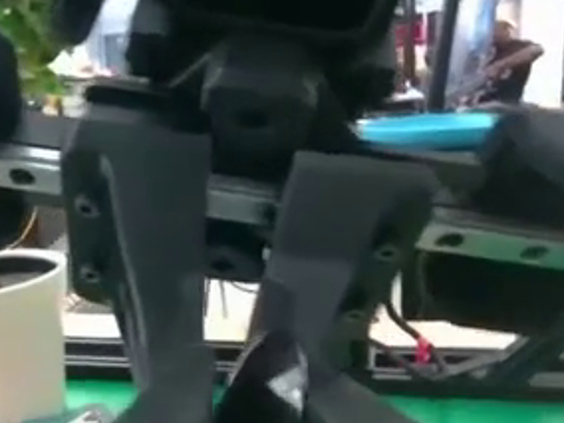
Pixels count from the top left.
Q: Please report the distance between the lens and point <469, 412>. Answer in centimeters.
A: It's roughly 55.5 centimeters from the lens.
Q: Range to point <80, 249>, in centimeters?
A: It's about 13.2 centimeters away.
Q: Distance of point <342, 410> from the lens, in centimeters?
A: 7.9 centimeters, roughly.
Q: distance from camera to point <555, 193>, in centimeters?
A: The depth is 14.9 centimeters.
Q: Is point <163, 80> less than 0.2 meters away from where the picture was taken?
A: yes
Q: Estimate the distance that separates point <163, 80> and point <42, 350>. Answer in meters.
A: ~0.448 meters
